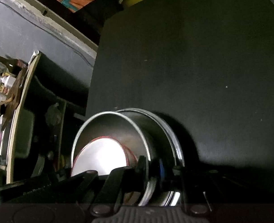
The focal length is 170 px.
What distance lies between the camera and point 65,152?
3.525ft

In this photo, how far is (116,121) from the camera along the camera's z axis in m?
0.17

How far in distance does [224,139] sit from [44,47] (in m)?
0.98

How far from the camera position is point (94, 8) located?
135.1 cm

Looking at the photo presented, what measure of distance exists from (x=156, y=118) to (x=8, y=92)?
3.792 feet

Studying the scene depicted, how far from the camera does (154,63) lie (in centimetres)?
27.0

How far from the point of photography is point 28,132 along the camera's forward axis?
2.713 ft

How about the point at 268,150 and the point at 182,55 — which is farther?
the point at 182,55

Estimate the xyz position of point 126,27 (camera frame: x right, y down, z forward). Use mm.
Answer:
(-28, -197, 358)

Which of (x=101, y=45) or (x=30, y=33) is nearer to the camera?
(x=101, y=45)

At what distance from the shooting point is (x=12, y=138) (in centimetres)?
65.5

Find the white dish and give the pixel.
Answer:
[101,155]

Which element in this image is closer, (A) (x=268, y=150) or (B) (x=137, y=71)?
(A) (x=268, y=150)

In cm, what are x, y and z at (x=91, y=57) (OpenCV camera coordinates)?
(-27.3, -31.9, 93.1)

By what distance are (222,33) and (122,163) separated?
0.758 ft

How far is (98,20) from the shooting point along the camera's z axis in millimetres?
1485

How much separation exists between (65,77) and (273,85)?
1.17 metres

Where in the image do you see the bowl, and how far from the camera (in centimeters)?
(126,126), 16.7 centimeters

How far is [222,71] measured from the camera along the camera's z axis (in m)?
0.20
